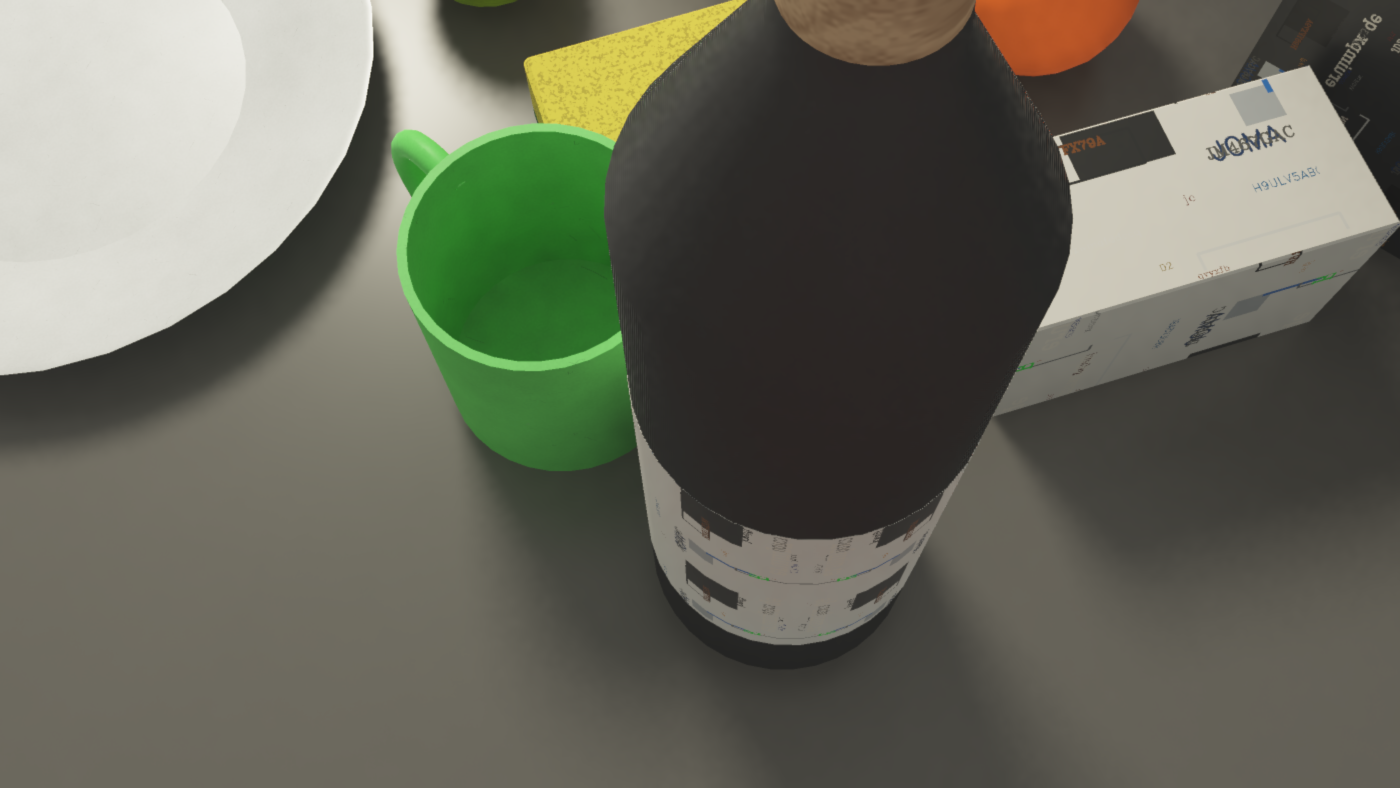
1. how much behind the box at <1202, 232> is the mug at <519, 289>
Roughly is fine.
about 0.07 m
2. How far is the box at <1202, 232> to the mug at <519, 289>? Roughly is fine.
about 0.24 m
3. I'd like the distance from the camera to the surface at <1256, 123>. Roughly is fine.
about 0.45 m
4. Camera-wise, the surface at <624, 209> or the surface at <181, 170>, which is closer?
the surface at <624, 209>
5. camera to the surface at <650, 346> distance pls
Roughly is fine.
about 0.26 m
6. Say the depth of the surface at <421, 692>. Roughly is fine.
about 0.45 m
